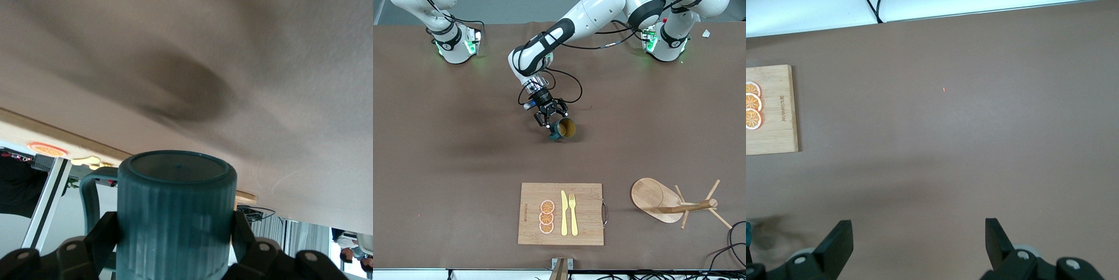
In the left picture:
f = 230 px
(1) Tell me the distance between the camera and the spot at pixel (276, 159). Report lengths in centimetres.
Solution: 22
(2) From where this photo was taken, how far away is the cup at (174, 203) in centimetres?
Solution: 11
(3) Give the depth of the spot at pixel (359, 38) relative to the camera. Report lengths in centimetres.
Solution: 7
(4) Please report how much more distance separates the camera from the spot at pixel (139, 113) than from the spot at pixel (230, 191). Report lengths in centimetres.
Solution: 6
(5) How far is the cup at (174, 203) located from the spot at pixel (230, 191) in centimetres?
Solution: 3
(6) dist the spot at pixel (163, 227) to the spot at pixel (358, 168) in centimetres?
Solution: 18
